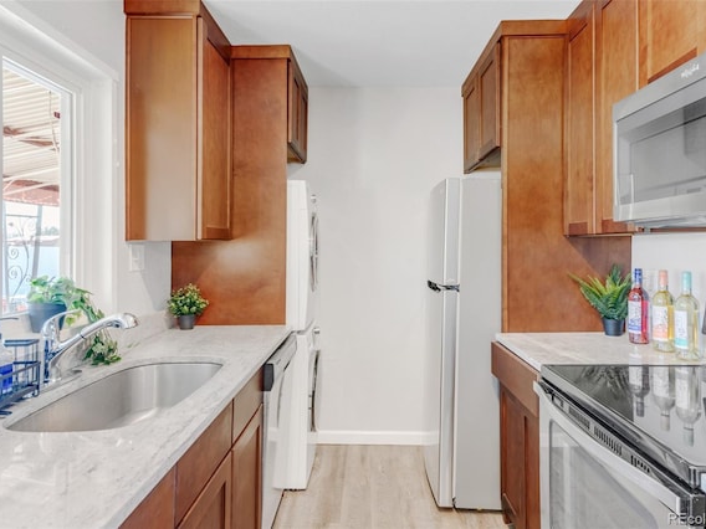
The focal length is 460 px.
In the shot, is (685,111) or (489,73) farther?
(489,73)

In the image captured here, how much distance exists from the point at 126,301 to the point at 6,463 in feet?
4.15

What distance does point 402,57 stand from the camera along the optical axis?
2.70 m

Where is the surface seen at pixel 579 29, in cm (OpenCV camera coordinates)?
(99, -103, 203)

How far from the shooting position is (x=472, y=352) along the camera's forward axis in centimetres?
222

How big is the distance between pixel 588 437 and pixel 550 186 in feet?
4.22

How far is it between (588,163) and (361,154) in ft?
5.20

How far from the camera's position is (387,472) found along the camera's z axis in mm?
2786

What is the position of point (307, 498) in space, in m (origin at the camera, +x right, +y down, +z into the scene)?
(-0.24, 1.26, 2.48)

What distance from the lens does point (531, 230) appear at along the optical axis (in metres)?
2.18

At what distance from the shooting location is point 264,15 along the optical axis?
2.22 m

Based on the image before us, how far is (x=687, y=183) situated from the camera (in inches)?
49.1

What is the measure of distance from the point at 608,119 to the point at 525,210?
0.52m

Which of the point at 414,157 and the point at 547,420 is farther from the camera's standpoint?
the point at 414,157

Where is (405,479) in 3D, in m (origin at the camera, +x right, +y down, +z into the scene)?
(0.31, 1.25, 2.70)

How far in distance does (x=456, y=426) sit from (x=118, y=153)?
199 cm

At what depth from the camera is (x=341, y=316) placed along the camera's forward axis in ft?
10.5

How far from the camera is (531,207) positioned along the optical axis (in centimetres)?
218

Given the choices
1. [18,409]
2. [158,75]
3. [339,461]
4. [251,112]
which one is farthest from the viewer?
[339,461]

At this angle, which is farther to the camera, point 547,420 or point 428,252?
point 428,252

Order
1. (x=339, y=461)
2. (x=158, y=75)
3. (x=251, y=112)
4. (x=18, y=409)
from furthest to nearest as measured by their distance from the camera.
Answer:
(x=339, y=461)
(x=251, y=112)
(x=158, y=75)
(x=18, y=409)

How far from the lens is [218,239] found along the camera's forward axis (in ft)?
7.52

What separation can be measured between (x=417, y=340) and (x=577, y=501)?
1.88 m
